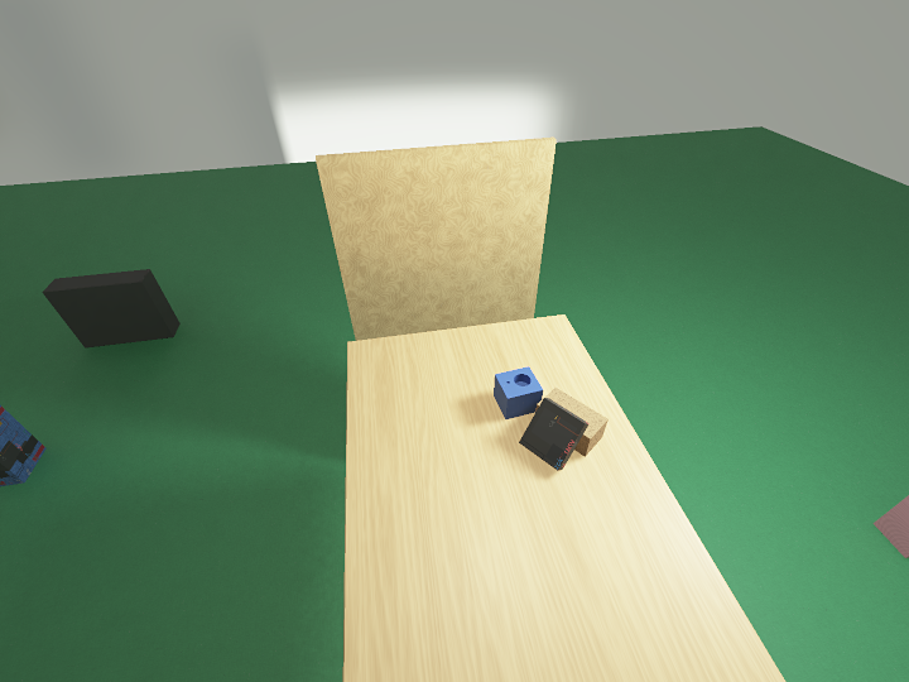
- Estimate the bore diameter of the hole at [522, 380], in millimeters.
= 35
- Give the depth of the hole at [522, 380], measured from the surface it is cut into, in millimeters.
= 23
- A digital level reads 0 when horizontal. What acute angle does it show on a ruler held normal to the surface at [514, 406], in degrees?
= 0
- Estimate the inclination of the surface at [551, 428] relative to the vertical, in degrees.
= 43
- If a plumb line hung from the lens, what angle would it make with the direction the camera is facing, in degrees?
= 49
